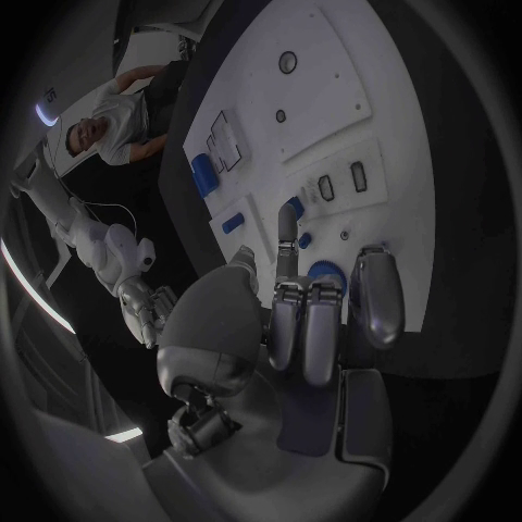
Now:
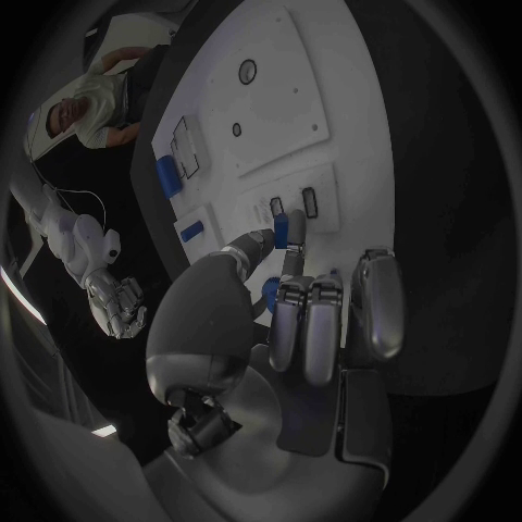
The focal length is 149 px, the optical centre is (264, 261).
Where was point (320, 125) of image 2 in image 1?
[362, 104]
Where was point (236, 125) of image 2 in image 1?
[280, 112]
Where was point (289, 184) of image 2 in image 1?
[337, 161]
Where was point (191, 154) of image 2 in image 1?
[231, 147]
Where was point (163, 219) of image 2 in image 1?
[194, 223]
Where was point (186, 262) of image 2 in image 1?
[221, 259]
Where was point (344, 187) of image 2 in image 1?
[387, 160]
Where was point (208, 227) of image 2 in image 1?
[249, 218]
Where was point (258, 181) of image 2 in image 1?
[304, 163]
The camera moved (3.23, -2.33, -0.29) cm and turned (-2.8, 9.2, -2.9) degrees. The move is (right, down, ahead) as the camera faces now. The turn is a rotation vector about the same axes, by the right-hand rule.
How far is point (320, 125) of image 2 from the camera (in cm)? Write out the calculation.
Match in image 1: (362, 104)
Lens distortion: too large to triangulate
Depth by eye: about 9.5 cm
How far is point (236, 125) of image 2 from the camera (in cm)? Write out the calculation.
Match in image 1: (280, 112)
Lens distortion: too large to triangulate
Depth by eye: about 12.9 cm
